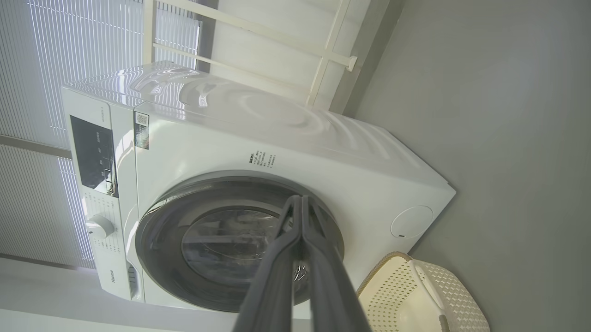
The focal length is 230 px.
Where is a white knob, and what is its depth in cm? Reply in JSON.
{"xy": [99, 226], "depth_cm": 48.6}
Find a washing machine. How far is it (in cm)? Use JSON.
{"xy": [197, 149], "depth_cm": 42.4}
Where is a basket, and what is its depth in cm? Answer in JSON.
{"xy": [415, 299], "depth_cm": 59.5}
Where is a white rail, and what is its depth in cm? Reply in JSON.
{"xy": [321, 51], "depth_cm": 119.3}
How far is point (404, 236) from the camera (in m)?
0.587
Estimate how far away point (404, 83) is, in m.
0.881
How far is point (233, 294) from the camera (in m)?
0.663
